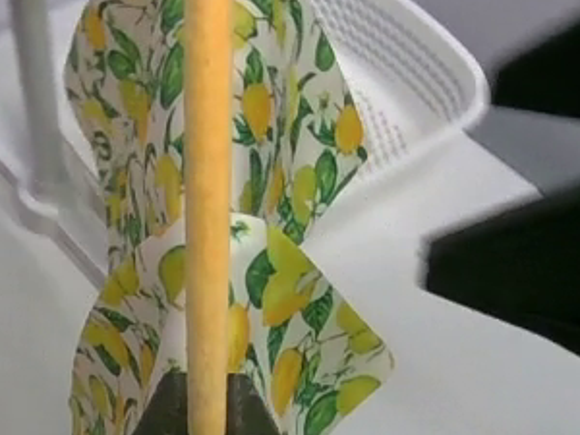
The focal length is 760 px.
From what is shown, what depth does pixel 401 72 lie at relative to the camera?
770mm

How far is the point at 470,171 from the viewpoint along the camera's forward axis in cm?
74.8

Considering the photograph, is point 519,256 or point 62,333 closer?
point 519,256

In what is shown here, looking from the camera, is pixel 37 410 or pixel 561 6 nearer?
pixel 37 410

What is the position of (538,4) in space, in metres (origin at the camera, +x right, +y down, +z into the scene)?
(0.225, -0.193, 0.737)

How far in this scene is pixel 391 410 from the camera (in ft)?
1.873

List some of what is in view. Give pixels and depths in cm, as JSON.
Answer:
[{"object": "skirt", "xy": [294, 120], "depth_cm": 28.5}]

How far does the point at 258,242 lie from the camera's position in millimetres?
216

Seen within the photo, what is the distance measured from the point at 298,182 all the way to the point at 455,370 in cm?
36.4

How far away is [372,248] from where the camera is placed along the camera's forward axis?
667 mm

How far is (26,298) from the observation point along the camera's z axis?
570 millimetres

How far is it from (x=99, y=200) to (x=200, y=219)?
536 mm

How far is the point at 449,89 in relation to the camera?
2.372 feet

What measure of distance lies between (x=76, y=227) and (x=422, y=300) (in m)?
0.293

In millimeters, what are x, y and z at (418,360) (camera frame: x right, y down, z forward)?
(101, 113, 604)

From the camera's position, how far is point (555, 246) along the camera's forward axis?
0.487 feet

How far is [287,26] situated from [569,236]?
152 millimetres
